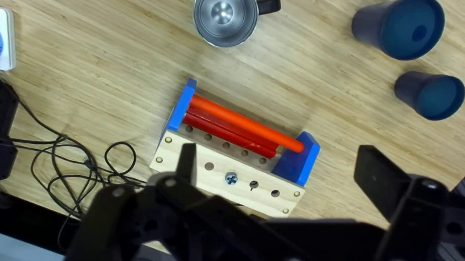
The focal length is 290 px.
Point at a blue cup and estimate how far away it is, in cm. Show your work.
Pixel: (398, 26)
Edge pixels: (393, 1), (407, 59)
Size in the image = √((407 − 393)² + (59 − 1)²) = 60 px
Physical size ≈ 8.7 cm
Depth = focal length × physical size / size in the image = 290 × 8.7 / 60 = 42.0 cm
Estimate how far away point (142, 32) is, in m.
0.511
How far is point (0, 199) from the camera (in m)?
0.604
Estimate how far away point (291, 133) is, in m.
0.590
